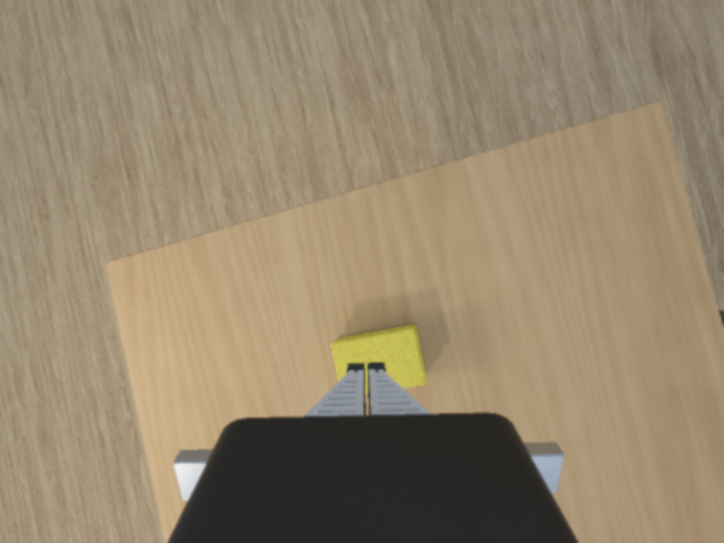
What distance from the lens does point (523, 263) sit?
399 mm

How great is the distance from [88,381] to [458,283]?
5.757 feet

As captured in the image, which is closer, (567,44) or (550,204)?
(550,204)

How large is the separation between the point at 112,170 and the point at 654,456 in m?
1.841

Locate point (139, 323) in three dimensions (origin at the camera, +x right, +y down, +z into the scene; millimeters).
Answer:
(-310, 72, 501)

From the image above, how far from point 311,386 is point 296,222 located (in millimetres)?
207

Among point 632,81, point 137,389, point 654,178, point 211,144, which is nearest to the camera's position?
point 654,178

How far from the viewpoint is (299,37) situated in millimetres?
1314

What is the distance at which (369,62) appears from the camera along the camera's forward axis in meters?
1.263

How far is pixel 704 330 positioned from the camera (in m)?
0.366

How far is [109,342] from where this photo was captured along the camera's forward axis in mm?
1507

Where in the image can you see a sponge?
[386,349]

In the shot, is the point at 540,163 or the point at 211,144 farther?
the point at 211,144

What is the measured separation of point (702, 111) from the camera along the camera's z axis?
106.7 cm

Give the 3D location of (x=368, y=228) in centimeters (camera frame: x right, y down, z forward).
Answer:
(0.8, -5.2, 43.4)

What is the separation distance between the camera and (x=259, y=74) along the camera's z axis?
134.8cm

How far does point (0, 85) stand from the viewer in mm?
1597

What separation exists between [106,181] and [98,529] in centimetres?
147.5
